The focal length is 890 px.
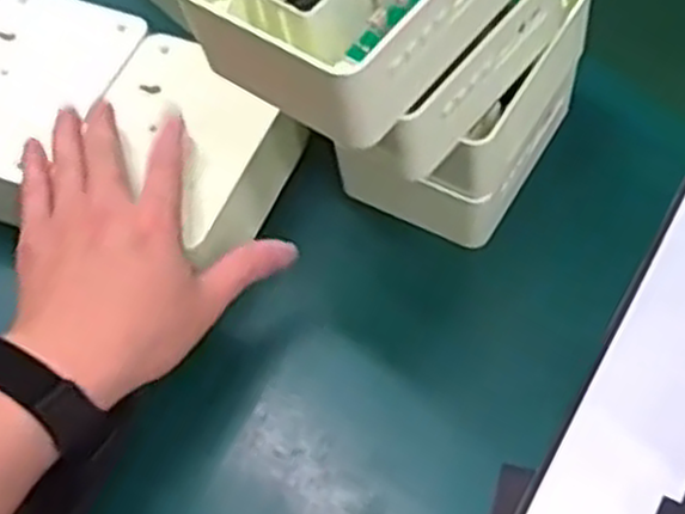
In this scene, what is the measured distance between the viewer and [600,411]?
0.469 metres

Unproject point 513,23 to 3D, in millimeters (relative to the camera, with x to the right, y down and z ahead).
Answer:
(88, -116, 455)

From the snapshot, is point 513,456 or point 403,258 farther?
point 403,258

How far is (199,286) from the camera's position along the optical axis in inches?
18.36

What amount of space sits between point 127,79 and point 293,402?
0.717ft

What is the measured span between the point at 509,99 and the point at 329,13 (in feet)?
0.396

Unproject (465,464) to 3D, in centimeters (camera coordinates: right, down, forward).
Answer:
(6.8, 11.3, 46.9)

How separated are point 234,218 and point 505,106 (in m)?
0.163

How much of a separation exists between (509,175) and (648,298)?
11.0 centimetres

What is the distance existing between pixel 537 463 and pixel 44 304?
0.258 m

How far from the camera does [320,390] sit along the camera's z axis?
505 mm

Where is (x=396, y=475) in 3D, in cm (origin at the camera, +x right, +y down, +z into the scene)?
(3.0, 11.8, 47.0)

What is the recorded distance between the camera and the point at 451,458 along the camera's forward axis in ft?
1.549

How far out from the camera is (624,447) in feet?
1.503

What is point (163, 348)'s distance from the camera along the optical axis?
44.9 cm

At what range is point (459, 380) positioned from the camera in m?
0.499

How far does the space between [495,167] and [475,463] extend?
0.543 ft

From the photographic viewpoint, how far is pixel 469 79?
443mm

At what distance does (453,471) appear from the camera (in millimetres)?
467
